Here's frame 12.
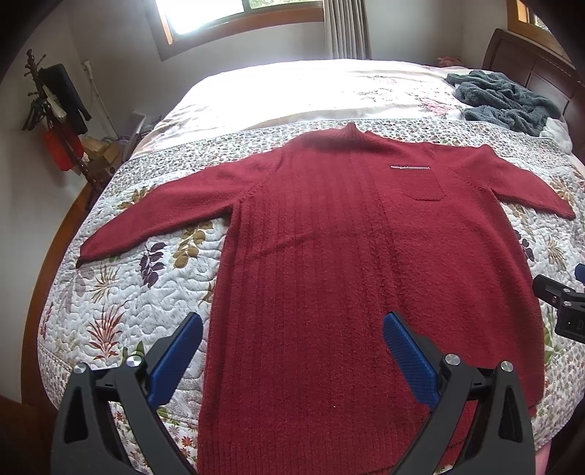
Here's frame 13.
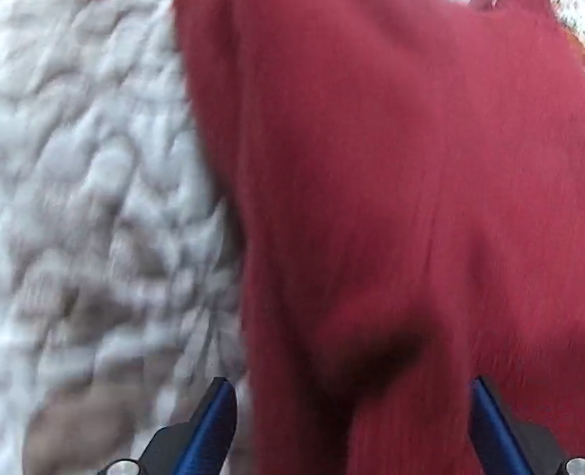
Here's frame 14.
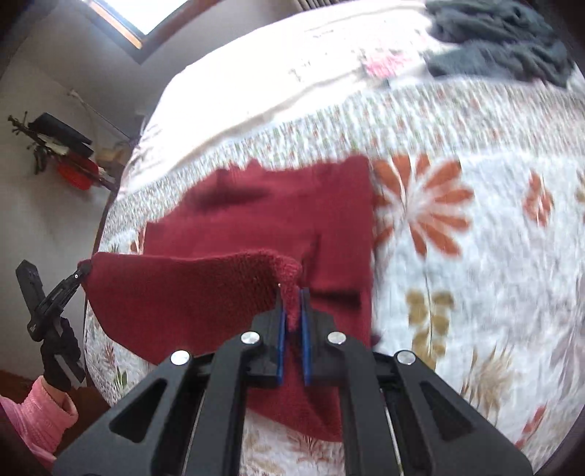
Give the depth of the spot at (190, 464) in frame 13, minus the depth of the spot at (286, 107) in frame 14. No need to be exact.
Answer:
-36 cm
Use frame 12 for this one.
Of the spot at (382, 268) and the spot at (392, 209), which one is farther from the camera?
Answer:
The spot at (392, 209)
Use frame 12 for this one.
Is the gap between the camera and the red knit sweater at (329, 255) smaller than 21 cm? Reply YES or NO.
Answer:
NO
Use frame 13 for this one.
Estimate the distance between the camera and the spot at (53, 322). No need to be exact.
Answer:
13 cm
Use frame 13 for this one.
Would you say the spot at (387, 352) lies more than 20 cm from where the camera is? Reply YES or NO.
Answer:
NO
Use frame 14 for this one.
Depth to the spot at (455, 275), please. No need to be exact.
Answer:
19 cm
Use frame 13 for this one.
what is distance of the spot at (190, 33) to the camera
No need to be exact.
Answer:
17 cm
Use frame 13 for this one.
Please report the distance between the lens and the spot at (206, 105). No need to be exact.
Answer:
16 cm
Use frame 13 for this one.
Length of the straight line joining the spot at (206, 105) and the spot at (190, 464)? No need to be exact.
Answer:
13 cm
